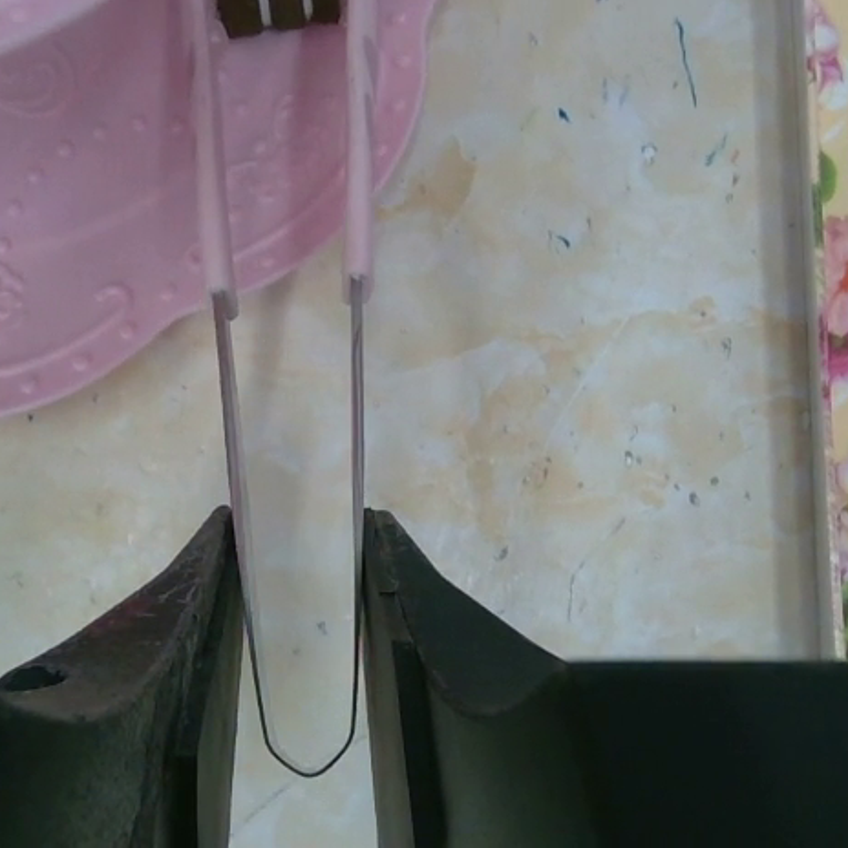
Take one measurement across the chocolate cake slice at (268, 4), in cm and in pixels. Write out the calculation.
Physical size ≈ 3.1 cm
Opposite edges: (218, 4), (340, 4)
Size in the image = 340 − 218 = 122 px
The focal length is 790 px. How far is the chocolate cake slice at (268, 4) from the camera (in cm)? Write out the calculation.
Depth = focal length × physical size / size in the image = 790 × 3.1 / 122 = 20.1 cm
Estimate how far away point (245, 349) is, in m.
0.203
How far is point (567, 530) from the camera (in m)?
0.208
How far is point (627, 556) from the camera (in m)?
0.209
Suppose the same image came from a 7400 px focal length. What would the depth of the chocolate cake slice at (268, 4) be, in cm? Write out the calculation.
Depth = focal length × physical size / size in the image = 7400 × 3.1 / 122 = 188.0 cm
